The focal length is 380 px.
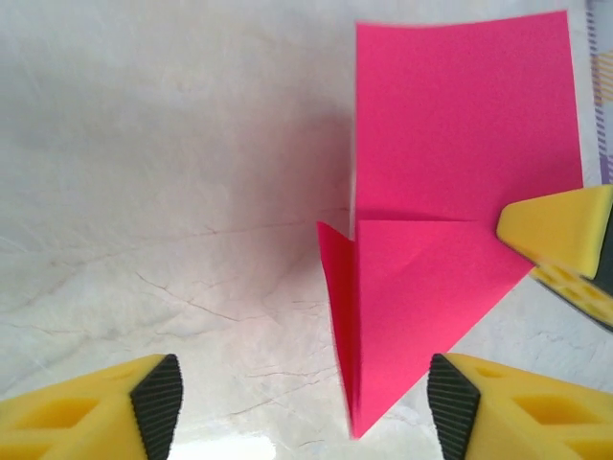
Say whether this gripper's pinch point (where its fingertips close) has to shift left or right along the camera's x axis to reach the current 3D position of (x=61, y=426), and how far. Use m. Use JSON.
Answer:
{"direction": "left", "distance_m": 0.047}

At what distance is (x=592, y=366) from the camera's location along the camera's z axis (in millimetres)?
453

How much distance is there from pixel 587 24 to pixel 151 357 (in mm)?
755

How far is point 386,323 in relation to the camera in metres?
0.16

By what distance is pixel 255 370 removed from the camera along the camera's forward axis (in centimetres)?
21.2

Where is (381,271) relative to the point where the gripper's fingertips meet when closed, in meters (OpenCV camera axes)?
(0.033, -0.018, 0.063)

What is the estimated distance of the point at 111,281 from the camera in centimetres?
17.7

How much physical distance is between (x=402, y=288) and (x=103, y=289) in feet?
0.45

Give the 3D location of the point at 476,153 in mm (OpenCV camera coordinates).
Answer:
(77, -34, 164)

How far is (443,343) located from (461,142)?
87 millimetres

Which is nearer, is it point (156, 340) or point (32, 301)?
point (32, 301)

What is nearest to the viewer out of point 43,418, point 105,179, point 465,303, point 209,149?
point 43,418

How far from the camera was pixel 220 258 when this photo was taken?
20.8cm

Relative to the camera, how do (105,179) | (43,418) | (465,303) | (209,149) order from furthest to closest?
(209,149) > (105,179) > (465,303) > (43,418)

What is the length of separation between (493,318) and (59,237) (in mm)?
349

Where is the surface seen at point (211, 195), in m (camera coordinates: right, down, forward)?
(-0.050, -0.020, 0.209)

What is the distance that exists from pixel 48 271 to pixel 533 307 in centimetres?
42.5

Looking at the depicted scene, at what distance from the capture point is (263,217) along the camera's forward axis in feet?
0.74

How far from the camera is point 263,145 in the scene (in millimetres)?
231

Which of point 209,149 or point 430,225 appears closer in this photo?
point 430,225

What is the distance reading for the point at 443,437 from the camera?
0.294 feet

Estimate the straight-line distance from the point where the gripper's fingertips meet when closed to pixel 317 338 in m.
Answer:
0.15

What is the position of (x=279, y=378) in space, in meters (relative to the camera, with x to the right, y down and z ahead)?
(-0.013, 0.086, 0.219)

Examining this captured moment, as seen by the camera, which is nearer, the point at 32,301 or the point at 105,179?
the point at 32,301

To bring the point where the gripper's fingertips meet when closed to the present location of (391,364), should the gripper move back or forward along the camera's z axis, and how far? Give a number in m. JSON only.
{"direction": "forward", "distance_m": 0.064}

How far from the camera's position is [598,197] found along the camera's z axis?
132 millimetres
